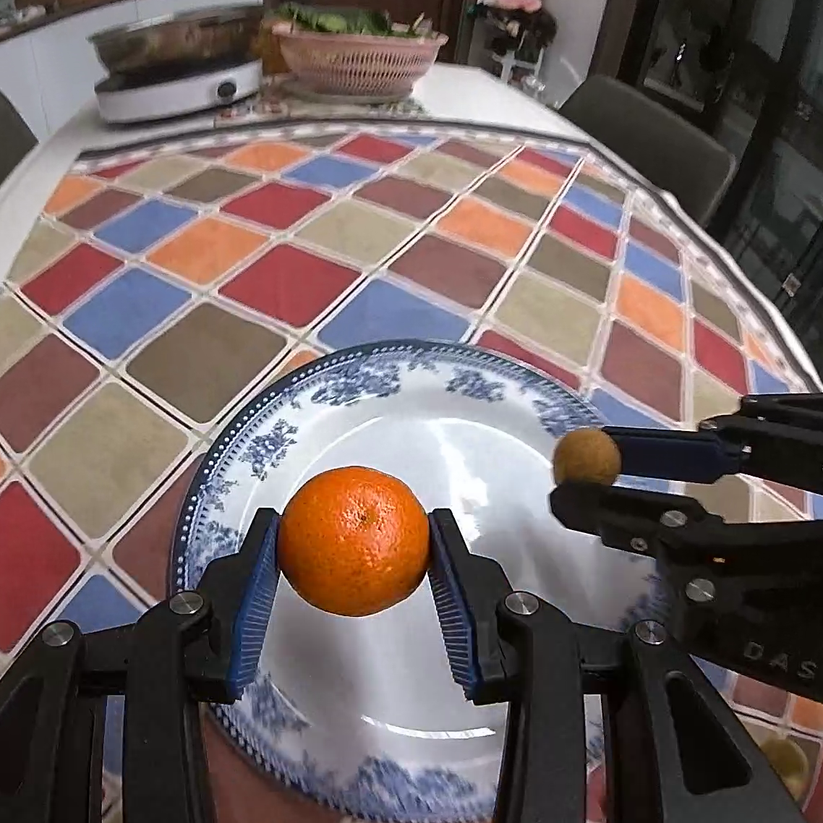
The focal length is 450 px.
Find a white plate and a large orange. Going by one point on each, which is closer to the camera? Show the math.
White plate: pixel (356, 711), depth ≈ 13.5 cm
Large orange: pixel (351, 534), depth ≈ 9.9 cm
Depths: 9.9 < 13.5
Closer: large orange
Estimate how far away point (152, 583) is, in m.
0.161
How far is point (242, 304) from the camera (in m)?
0.257
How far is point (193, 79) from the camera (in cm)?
41.2
